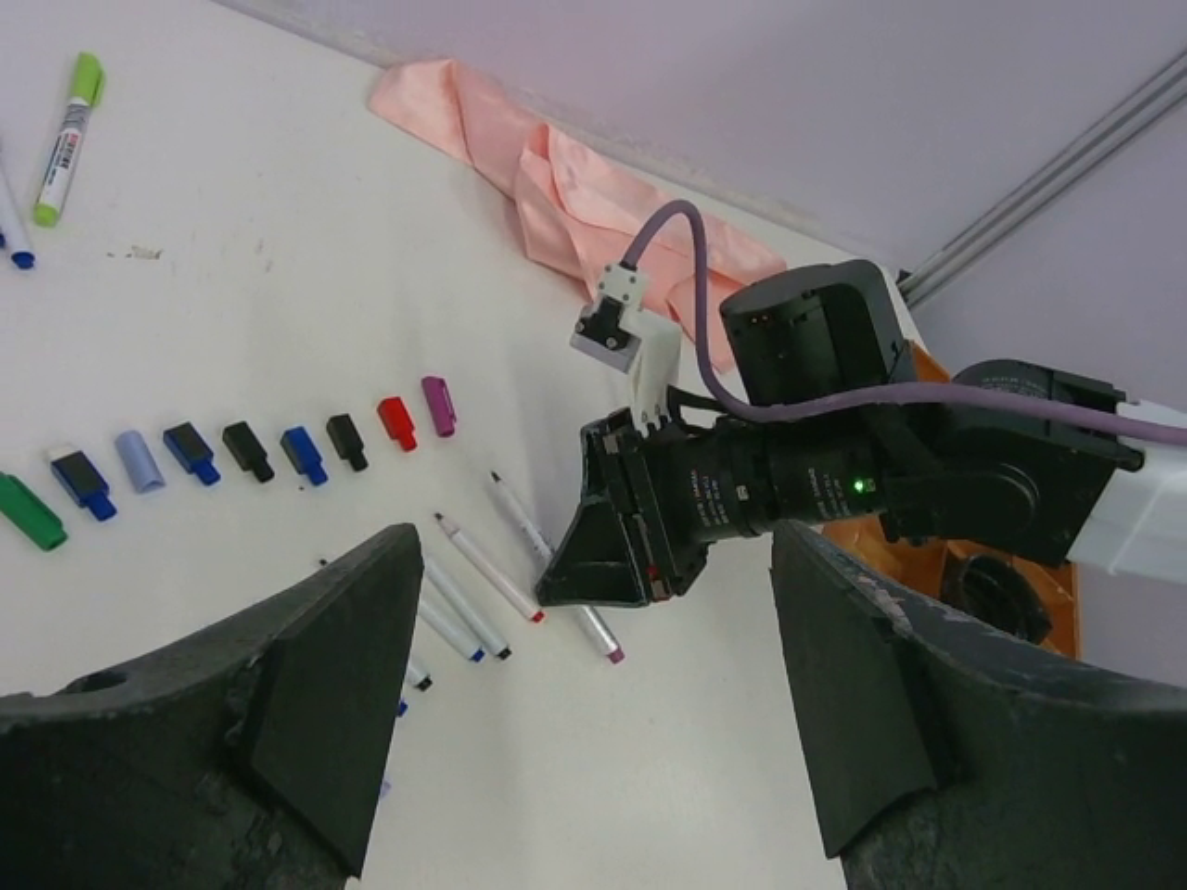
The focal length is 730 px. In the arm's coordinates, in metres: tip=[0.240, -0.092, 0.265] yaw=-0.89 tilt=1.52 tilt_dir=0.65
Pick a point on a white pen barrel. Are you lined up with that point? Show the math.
White pen barrel: pixel (438, 575)
Spot straight below the gripper: (312, 774)
Error right in the picture ~ 0.043 m
Error up in the picture ~ 0.108 m
Picture right, in the arm's axes = (cos(yaw), sin(yaw)) = (cos(-0.89), sin(-0.89)) = (0.629, -0.777)
Picture up, in the arm's axes = (-sin(yaw), cos(yaw)) = (0.777, 0.629)
Move = error right * picture right + error up * picture up = 0.043 * (0.629, -0.777) + 0.108 * (0.777, 0.629) = (0.111, 0.035) m
New position = tip + move = (0.240, -0.092) + (0.111, 0.035) = (0.351, -0.057) m
Distance to move = sqrt(0.111**2 + 0.035**2) = 0.116 m
Lined up (within 0.02 m)? 0.116 >= 0.02, so no
